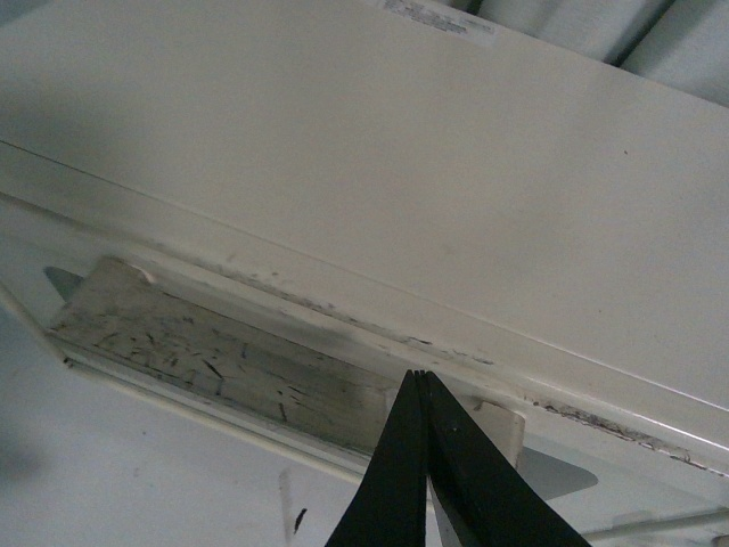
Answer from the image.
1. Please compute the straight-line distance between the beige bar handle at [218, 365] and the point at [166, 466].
approximately 196 millimetres
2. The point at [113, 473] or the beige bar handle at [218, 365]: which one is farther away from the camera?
the point at [113, 473]
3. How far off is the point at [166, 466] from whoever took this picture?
approximately 276 millimetres
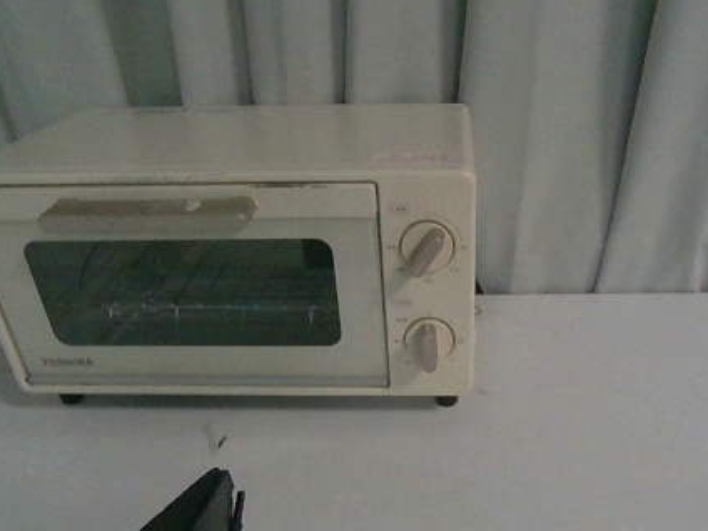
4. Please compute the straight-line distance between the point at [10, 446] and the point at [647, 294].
approximately 570 millimetres
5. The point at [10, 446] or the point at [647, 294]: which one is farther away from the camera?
the point at [647, 294]
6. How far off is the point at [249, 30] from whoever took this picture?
approximately 519 millimetres
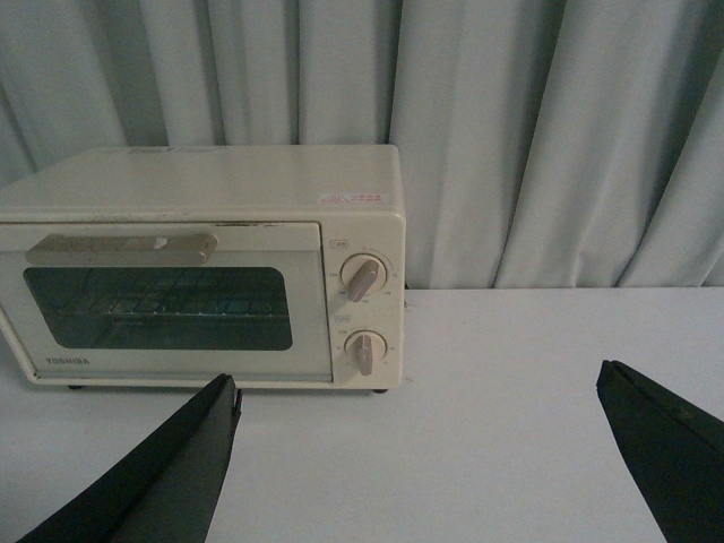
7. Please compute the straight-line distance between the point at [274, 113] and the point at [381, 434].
approximately 350 millimetres
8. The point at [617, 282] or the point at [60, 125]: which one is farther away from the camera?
the point at [617, 282]
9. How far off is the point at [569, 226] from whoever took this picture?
approximately 562 millimetres
